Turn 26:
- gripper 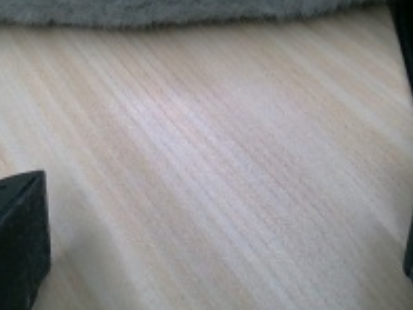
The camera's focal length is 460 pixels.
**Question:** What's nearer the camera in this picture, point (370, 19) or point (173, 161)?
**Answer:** point (173, 161)

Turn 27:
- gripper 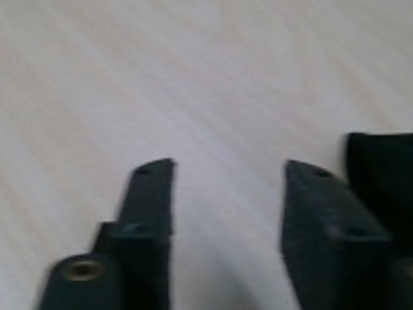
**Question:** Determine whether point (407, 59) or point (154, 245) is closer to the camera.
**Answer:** point (154, 245)

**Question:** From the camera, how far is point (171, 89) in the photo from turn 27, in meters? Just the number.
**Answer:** 0.165

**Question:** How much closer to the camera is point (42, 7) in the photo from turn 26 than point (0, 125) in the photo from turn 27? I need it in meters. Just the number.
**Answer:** 0.026

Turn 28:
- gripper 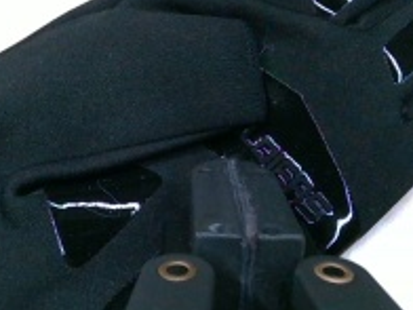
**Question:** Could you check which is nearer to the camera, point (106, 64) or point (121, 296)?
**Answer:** point (121, 296)

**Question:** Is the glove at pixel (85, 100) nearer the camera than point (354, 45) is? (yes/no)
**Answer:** yes

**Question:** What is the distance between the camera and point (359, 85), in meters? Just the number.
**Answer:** 0.122

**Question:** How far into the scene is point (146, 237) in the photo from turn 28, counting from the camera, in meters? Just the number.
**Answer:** 0.094

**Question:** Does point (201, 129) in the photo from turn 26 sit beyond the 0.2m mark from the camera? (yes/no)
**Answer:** no

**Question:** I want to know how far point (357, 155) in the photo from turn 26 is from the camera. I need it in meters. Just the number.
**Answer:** 0.119

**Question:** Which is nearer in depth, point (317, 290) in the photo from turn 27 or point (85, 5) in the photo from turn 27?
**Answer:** point (317, 290) in the photo from turn 27

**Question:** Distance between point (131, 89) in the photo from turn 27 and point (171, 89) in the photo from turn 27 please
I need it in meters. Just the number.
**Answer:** 0.014

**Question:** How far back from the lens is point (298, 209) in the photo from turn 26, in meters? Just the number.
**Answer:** 0.110

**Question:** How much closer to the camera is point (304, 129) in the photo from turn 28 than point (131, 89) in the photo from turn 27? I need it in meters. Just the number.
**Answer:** 0.042

